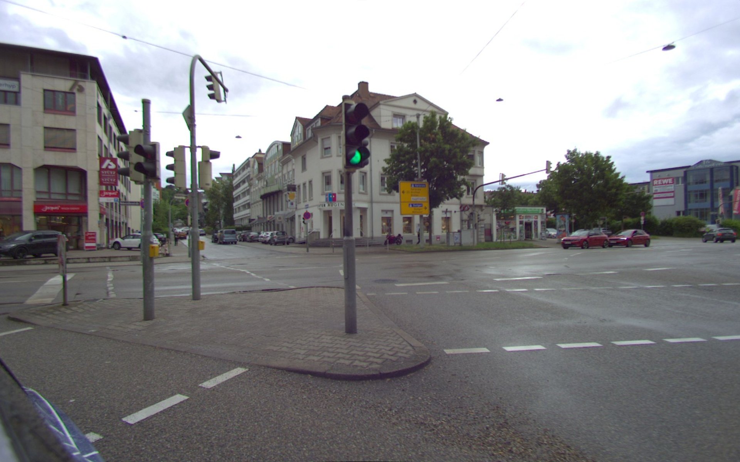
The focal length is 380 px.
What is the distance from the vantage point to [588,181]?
4033 centimetres

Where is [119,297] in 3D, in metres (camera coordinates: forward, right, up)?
(9.16, -5.83, -1.56)

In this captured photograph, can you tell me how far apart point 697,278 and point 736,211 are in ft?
231

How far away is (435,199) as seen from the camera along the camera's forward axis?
99.6 ft

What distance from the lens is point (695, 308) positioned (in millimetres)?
6907

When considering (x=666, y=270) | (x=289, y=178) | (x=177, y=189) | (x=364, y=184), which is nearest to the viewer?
(x=177, y=189)

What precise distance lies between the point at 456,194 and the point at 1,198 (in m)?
36.5

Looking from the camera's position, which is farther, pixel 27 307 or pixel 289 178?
pixel 289 178

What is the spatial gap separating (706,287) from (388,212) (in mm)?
29815

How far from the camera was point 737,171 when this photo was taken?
75665mm

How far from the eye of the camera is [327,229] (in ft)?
122

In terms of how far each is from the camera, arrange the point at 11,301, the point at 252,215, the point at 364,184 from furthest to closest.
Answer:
1. the point at 252,215
2. the point at 364,184
3. the point at 11,301

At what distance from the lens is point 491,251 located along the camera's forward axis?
3198 centimetres

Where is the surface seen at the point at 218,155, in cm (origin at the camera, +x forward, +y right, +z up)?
(783, -296, 147)

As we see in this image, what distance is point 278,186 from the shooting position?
5872cm

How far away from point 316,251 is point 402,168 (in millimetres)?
9978

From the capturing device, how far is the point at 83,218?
3436 centimetres

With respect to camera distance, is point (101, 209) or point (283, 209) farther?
point (283, 209)

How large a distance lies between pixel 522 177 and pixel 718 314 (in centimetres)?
2290

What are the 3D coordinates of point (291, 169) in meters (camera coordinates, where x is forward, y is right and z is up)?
(52.30, -9.82, 7.96)

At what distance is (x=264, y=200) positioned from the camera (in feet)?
214

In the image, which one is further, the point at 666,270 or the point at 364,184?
the point at 364,184

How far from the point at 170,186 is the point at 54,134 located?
33081mm
